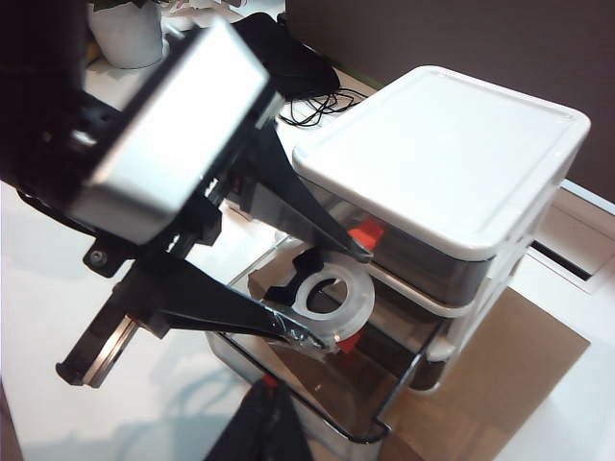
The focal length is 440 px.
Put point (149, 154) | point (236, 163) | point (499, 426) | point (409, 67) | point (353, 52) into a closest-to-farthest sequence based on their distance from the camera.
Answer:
1. point (149, 154)
2. point (236, 163)
3. point (499, 426)
4. point (409, 67)
5. point (353, 52)

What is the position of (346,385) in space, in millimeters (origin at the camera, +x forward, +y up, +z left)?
(329, -117, -25)

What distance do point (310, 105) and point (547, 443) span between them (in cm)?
61.5

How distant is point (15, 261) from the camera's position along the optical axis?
1.717 ft

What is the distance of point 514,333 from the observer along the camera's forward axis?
35.4 centimetres

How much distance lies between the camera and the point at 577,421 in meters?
0.395

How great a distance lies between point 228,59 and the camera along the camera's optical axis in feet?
0.434

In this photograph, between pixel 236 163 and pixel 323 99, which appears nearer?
pixel 236 163

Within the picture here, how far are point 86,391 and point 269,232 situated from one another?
0.262 meters

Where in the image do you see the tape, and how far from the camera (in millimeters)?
(333, 299), 227 millimeters

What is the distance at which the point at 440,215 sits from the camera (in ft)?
0.746

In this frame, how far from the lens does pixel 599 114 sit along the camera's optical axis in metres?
0.534

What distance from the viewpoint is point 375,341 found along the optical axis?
31.2cm

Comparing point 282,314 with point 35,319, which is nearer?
point 282,314

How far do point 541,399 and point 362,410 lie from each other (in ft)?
0.427

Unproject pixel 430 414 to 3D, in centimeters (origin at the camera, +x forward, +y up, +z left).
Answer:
(30.9, -13.1, -8.2)

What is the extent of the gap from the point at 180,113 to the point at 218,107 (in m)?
0.013

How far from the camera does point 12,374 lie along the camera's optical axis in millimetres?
422
